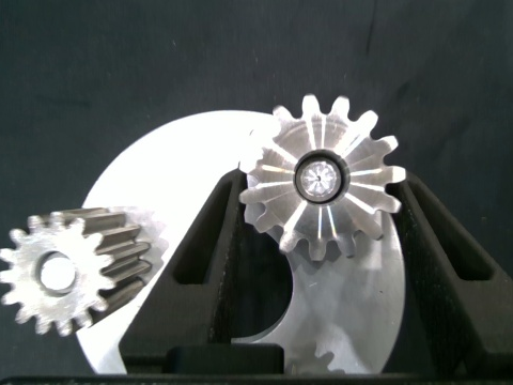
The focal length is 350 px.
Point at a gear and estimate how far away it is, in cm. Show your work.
Location: (321, 172)
Edges: (263, 154), (399, 208)
Apparent size = sqrt((399 - 263)**2 + (208 - 154)**2) = 146 px
Actual size ~ 4.1 cm
Depth = focal length * actual size / apparent size = 350 * 4.1 / 146 = 9.8 cm
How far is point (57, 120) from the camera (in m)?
0.15
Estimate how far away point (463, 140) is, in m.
0.14
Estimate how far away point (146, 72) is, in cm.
14.7
